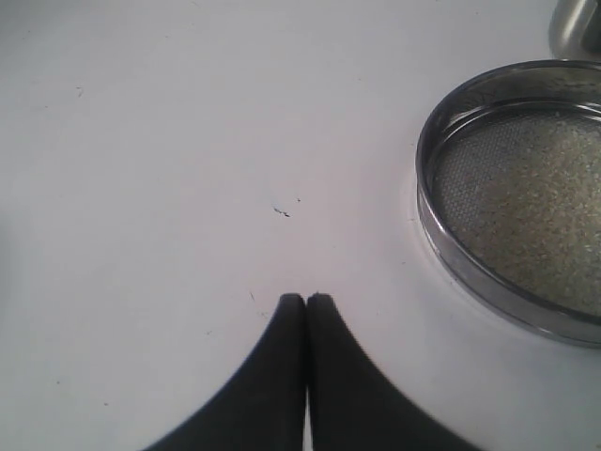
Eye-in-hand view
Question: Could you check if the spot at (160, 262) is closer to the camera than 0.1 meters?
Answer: nope

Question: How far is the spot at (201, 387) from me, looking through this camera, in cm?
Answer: ~27.5 centimeters

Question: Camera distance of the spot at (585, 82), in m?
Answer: ~0.347 meters

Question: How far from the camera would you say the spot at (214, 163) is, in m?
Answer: ~0.384 meters

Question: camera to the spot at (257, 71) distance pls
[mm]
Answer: ~454 millimeters

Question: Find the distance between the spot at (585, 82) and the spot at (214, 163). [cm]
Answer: ~29.1 centimeters

